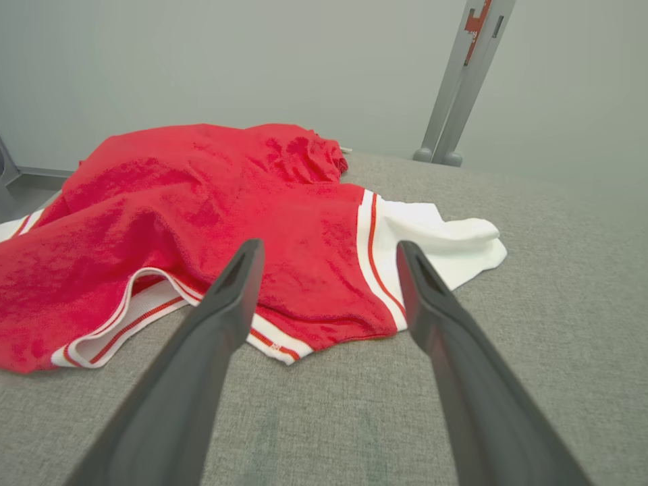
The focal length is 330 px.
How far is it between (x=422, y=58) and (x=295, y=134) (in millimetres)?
420

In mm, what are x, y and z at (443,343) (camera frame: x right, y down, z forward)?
(27, 23, 75)

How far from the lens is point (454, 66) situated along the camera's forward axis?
1.968 ft

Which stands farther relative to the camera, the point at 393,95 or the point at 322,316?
the point at 393,95

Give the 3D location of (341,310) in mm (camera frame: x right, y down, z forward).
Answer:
(11, 42, 206)

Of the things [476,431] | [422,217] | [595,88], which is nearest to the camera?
[476,431]

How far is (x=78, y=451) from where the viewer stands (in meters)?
0.154

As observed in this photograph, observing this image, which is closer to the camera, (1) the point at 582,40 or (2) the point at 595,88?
(1) the point at 582,40

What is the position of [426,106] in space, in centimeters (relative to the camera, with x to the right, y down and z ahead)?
(20.7, -27.6, 65.3)

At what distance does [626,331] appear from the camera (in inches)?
9.05

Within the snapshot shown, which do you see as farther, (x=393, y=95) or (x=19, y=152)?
(x=19, y=152)

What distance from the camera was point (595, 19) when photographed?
0.527 m

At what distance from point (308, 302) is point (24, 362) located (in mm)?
158

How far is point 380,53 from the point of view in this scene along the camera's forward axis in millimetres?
593

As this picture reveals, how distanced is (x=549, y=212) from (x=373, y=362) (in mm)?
264

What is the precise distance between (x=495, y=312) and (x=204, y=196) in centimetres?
21.8

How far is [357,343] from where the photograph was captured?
0.204m

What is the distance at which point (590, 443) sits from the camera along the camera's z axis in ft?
0.579

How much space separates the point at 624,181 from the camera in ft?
2.391

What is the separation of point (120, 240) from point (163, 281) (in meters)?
0.038

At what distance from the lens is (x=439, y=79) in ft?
2.028

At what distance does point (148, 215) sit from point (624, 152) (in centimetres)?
91.4

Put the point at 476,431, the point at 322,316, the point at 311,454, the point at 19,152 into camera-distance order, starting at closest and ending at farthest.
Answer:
the point at 476,431 → the point at 311,454 → the point at 322,316 → the point at 19,152
